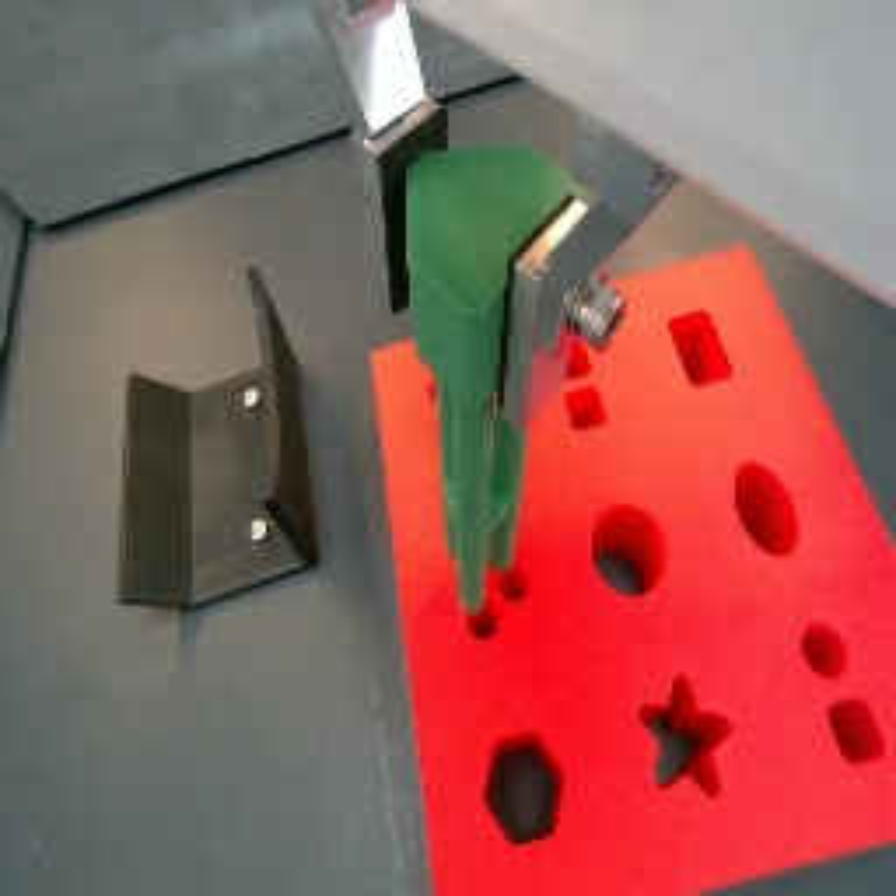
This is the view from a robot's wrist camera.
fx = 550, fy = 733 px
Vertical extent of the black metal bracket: 67mm
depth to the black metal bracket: 351mm
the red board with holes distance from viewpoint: 239mm
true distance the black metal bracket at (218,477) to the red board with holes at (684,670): 280mm
